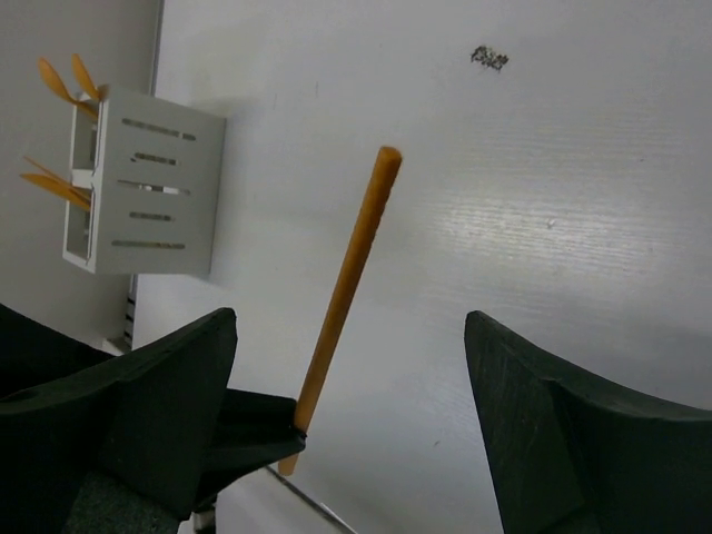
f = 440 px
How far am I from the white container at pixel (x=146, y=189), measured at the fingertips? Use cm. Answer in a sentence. The Euclidean distance from the gripper fingertips to the white container at pixel (x=146, y=189) is 39.8 cm.
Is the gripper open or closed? It is open.
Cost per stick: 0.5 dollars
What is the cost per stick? The cost per stick is 0.5 dollars.
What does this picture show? A dark gripper is above a pale surface with an orange-brown stick by one of its fingers and a slotted white holder with orange utensils in it off to the side.
